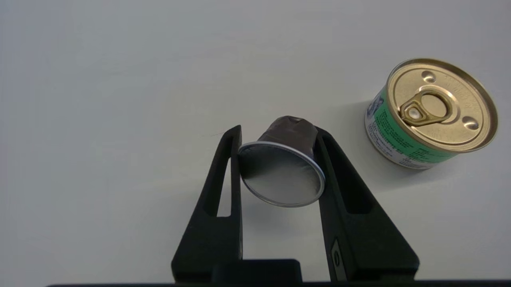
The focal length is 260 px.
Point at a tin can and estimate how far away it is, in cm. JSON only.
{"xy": [432, 112], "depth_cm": 15.1}
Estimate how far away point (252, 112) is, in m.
0.182
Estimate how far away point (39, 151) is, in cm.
15.6
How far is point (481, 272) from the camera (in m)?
0.148
